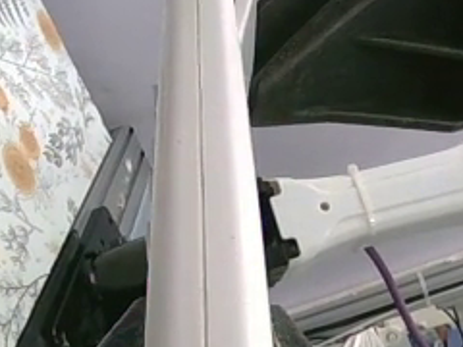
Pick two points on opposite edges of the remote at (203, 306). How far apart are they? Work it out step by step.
True size ≈ 1.6 cm
Edges: (147, 306), (269, 306)
Size in the image = 269 - 147 = 122 px
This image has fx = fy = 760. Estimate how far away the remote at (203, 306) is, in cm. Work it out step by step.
Distance = focal length · true size / size in the image = 760 · 1.6 / 122 = 10.0 cm
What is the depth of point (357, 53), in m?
0.203
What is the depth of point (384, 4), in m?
0.199
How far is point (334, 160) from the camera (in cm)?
84.3
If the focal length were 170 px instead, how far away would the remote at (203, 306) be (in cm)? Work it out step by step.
Distance = focal length · true size / size in the image = 170 · 1.6 / 122 = 2.2 cm
